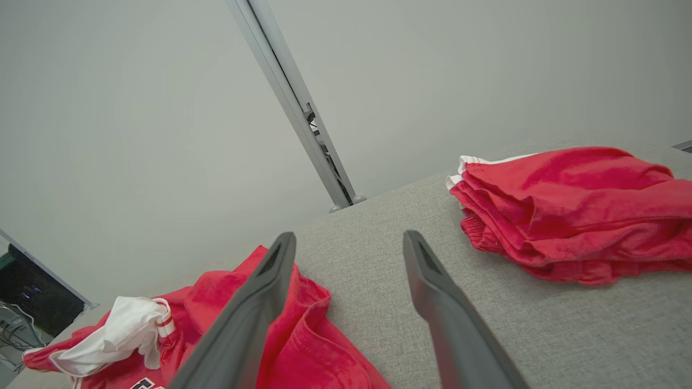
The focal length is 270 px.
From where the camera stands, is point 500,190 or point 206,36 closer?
point 500,190

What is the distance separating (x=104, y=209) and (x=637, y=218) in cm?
100.3

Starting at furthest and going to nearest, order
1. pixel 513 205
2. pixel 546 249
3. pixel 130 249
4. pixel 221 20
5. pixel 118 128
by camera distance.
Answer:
pixel 130 249 > pixel 118 128 > pixel 221 20 > pixel 513 205 > pixel 546 249

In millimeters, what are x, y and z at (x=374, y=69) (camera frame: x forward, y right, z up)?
(571, 66, 269)

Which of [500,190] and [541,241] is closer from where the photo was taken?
[541,241]

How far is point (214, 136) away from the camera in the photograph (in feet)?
2.07

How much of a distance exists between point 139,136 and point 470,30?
0.78m

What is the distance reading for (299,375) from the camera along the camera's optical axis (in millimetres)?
165

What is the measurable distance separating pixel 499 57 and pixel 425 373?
2.045ft

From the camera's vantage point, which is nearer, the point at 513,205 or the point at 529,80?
the point at 513,205

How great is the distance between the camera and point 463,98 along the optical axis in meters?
0.59

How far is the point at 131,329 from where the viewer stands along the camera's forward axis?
0.23 metres

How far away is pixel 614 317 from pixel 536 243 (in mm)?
57

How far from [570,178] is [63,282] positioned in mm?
1298

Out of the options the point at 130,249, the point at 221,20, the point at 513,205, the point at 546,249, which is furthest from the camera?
the point at 130,249

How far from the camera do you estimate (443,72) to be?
1.860 feet

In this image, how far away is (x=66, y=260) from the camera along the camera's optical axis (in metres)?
0.79

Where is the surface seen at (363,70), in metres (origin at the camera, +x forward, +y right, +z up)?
(0.572, 0.041, 0.268)

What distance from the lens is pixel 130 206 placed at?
27.82 inches

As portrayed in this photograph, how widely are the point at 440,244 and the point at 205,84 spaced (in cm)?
59.4

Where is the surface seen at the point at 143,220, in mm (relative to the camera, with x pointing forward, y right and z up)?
(726, -557, -72)

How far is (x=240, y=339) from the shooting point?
6.3 cm

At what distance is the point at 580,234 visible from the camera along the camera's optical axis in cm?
15.4
